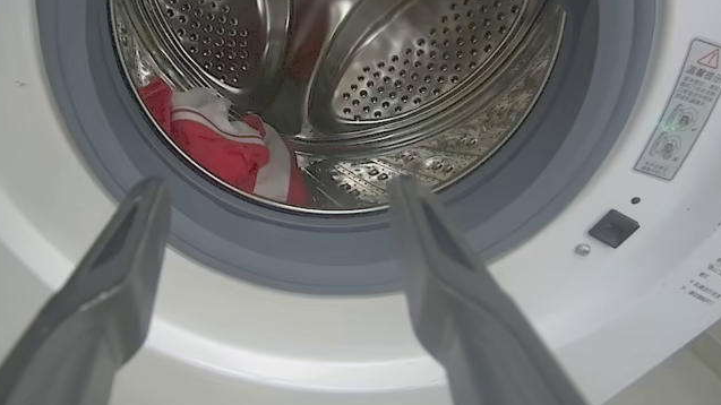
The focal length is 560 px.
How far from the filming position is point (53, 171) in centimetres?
35.4

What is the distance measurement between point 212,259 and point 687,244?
30.5 centimetres

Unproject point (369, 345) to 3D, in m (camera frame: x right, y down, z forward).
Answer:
(0.006, 0.109, 0.443)

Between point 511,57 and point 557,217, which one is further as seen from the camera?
point 511,57

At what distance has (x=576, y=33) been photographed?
1.098 ft

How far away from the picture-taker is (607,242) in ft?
1.26

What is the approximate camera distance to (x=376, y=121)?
2.584ft

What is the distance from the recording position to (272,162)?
1.957 feet

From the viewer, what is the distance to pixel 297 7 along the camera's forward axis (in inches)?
27.07

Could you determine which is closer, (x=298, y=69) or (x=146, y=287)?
(x=146, y=287)

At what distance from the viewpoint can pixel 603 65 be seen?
1.033 feet

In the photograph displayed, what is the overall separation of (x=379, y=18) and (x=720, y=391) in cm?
139.5

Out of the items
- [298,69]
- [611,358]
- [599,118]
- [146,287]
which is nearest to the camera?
[146,287]

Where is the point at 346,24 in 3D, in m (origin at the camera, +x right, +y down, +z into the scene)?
(-0.017, -0.230, 0.707)

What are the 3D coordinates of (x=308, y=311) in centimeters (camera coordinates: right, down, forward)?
(-4.0, 8.1, 42.7)

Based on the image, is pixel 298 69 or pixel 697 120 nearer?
pixel 697 120

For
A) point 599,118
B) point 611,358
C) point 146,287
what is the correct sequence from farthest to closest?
point 611,358 → point 599,118 → point 146,287

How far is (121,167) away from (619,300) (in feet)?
1.11

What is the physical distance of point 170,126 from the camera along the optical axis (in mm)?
505

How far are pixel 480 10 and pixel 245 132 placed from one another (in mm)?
351

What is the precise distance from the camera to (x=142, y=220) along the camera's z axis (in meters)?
0.09

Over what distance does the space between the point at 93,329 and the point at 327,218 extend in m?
0.38

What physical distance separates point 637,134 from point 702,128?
3.4cm
